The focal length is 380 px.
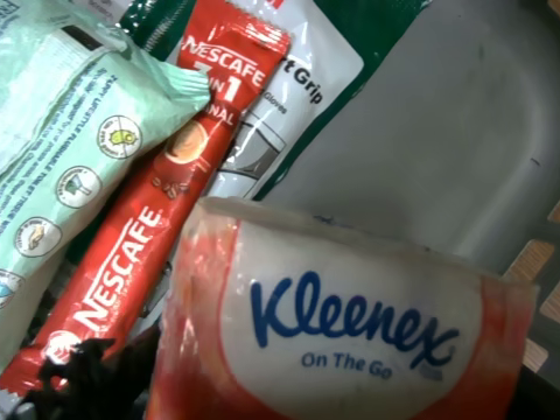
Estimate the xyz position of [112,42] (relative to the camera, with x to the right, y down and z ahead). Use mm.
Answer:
(-51, -51, 120)

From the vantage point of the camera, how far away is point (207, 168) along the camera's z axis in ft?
0.44

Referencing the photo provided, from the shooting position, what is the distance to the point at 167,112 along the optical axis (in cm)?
12.0

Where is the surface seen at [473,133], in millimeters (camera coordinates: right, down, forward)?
(85, -34, 160)

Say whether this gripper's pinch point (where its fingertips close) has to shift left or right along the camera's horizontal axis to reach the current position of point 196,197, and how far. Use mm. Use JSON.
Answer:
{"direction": "left", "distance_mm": 36}

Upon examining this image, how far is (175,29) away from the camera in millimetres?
135

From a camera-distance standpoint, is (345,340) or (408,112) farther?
(408,112)

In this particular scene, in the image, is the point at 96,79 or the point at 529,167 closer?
the point at 96,79

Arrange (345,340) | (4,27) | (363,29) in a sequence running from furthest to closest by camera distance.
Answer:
(363,29) > (4,27) > (345,340)

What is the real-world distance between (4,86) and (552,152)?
202 millimetres

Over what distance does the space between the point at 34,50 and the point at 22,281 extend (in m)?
0.07

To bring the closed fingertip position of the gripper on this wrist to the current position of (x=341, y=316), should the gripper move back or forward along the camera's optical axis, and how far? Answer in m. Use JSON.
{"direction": "back", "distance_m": 0.038}

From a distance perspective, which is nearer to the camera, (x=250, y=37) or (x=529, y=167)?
(x=250, y=37)

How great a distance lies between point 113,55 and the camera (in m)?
0.12

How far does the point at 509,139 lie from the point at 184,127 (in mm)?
137

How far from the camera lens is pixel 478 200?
0.16 metres

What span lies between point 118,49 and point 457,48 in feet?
0.43

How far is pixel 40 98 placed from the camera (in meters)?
0.11

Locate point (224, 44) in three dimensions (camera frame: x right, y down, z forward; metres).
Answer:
(-0.019, -0.056, 0.131)

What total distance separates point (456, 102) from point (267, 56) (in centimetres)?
8.5

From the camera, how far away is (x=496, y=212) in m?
0.16

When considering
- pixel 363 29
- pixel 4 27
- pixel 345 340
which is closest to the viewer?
pixel 345 340

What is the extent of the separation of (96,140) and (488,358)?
11.3 centimetres

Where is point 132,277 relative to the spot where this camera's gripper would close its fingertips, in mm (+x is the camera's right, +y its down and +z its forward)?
(-57, -11, 39)

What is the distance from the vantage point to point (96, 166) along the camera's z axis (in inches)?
4.57

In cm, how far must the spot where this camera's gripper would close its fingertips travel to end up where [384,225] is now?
8.3

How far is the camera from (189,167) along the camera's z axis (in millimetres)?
131
